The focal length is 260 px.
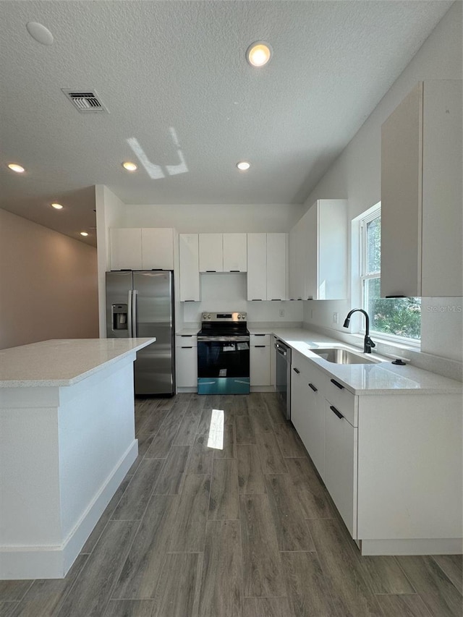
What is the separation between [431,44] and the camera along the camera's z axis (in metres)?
1.49

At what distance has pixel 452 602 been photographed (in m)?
1.12

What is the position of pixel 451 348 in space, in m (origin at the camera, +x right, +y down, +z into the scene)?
(1.22, 0.22, 1.42)

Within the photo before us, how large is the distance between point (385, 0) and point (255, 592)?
2951mm

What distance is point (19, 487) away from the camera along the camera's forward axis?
4.06 feet

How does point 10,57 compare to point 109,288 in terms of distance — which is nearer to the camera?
point 10,57

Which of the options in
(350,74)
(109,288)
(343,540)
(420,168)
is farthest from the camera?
(109,288)

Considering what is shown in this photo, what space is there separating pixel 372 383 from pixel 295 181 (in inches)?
114

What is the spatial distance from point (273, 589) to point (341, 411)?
0.87 m

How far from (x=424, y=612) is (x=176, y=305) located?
3426 mm

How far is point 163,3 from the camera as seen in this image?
4.36 feet

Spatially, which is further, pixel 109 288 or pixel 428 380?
pixel 109 288

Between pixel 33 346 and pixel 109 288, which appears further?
pixel 109 288

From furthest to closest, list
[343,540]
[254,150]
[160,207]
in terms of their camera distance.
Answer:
[160,207]
[254,150]
[343,540]

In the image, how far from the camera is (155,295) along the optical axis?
351 centimetres

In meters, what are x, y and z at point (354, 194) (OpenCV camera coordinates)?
(1.18, -1.09, 2.44)

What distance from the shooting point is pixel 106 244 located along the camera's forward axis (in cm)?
353

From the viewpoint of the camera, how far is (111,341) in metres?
2.20

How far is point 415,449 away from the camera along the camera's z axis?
1.29 m

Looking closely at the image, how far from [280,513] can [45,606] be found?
1213mm

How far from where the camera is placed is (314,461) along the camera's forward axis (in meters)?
1.93

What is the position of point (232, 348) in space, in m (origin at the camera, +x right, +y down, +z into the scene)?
(0.02, 0.57, 3.63)

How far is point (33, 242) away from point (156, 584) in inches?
229
